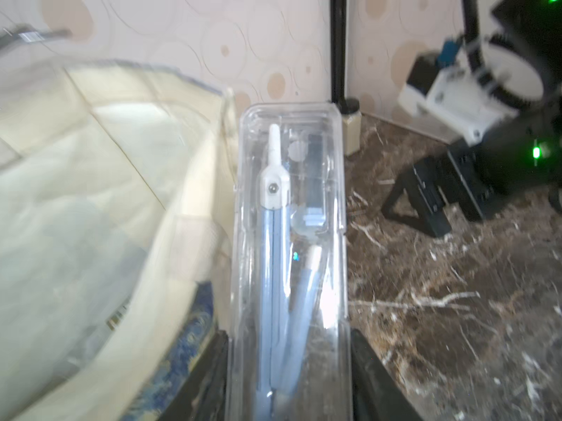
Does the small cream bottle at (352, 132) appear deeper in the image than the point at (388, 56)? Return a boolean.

false

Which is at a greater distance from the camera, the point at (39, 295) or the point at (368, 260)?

The point at (368, 260), it's more distant.

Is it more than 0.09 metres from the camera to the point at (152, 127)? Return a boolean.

true

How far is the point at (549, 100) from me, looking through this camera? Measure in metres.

Roughly 0.151 metres from the viewpoint.

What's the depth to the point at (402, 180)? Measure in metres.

0.213 metres or so.

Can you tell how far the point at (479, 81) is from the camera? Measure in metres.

Looks like 0.192 metres.

